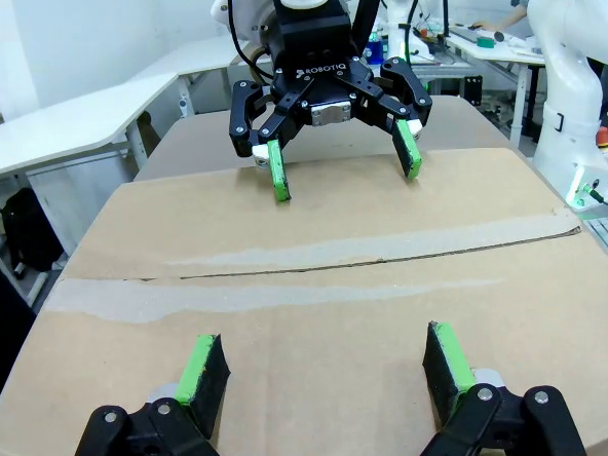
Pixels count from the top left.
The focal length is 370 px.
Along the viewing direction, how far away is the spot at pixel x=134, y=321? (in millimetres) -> Roughly 174 mm from the viewpoint.
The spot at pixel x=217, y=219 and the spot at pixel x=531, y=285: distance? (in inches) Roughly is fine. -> It comes to 7 in.
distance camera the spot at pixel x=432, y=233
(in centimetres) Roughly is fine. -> It's roughly 21 cm from the lens.
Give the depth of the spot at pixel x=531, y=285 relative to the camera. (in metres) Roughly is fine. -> It's 0.17 m away.
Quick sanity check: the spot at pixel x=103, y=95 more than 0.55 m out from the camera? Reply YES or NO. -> YES
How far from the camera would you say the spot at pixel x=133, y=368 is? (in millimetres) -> 145 mm from the camera.
